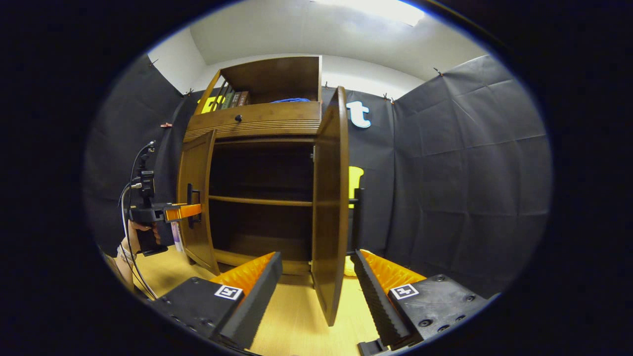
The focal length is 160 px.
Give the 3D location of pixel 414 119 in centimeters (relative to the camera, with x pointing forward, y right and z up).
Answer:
(90.8, 69.9, 51.1)

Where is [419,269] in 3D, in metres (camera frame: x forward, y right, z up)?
(0.711, 0.648, -0.637)

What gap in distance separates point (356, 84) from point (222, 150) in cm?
135.9

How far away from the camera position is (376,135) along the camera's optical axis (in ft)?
3.697

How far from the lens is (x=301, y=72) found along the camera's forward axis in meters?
0.693

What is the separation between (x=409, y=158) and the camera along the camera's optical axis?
3.196ft

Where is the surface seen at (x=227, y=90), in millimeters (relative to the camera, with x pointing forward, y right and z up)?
(742, -586, 671)

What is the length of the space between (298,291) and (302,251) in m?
0.261

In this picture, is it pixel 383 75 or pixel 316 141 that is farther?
pixel 383 75

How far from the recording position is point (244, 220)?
814 millimetres

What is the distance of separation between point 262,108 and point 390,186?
1033mm

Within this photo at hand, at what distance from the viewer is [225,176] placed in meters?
0.777

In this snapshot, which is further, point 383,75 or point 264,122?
point 383,75

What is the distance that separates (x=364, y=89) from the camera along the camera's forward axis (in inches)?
48.21

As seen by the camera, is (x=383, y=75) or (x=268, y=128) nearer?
(x=268, y=128)

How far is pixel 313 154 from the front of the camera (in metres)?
0.480

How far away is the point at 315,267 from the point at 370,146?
1.008 metres

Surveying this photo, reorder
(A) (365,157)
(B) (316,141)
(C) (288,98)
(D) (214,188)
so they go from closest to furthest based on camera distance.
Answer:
1. (B) (316,141)
2. (D) (214,188)
3. (C) (288,98)
4. (A) (365,157)

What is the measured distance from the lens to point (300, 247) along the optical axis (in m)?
0.743

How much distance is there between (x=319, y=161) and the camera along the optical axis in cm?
37.1

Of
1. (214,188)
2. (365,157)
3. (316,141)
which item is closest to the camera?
(316,141)

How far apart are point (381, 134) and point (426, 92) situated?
1.807ft

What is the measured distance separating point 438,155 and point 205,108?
1.699m
